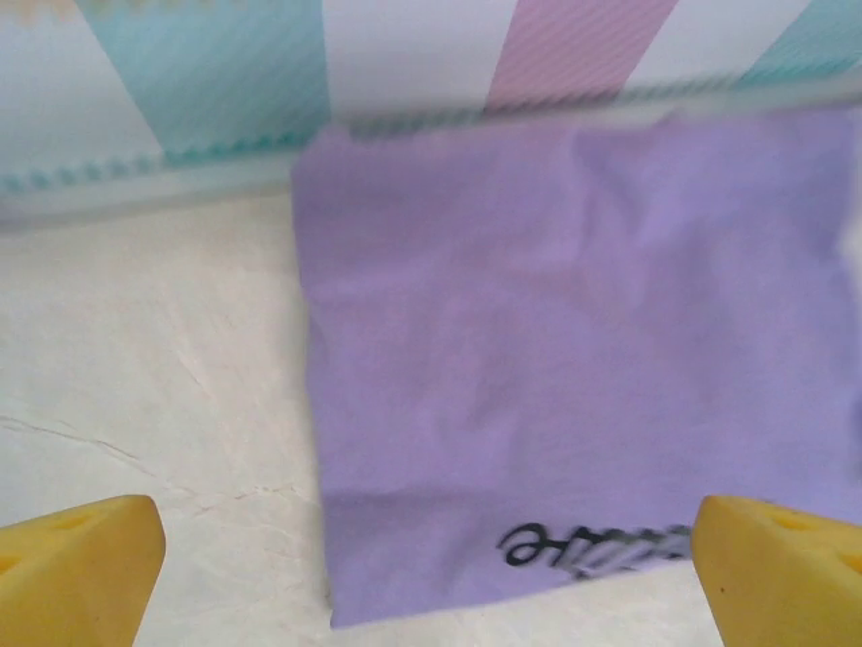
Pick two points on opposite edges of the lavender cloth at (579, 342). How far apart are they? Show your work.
Real size ≈ 22.7 cm
Opposite edges: (571, 126), (589, 577)
Apparent size = √((589 − 571)² + (577 − 126)²) = 451 px
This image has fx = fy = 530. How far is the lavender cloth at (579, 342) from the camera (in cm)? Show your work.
Depth = focal length × real size ÷ apparent size = 530 × 22.7 ÷ 451 = 26.7 cm
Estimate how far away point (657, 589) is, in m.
0.234
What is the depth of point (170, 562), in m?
0.213
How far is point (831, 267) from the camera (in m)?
0.287
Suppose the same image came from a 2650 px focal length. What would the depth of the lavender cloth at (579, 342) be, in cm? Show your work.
Depth = focal length × real size ÷ apparent size = 2650 × 22.7 ÷ 451 = 133.4 cm
